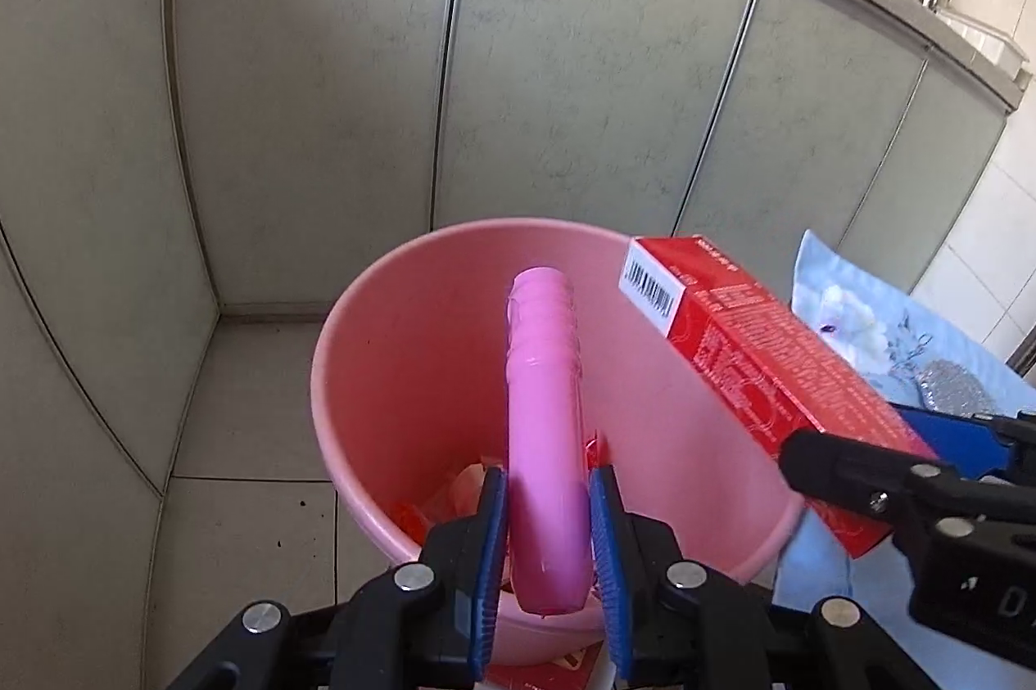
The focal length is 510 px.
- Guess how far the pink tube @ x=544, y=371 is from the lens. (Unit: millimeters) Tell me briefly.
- The camera is separated from the pink tube @ x=544, y=371 by 144mm.
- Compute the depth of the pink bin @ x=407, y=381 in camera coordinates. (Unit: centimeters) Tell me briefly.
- The pink bin @ x=407, y=381 sits 26.7cm from the camera.
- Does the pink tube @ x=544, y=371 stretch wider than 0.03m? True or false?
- false
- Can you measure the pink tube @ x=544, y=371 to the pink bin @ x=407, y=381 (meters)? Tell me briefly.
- From the pink tube @ x=544, y=371 to the pink bin @ x=407, y=381 it is 0.146m.
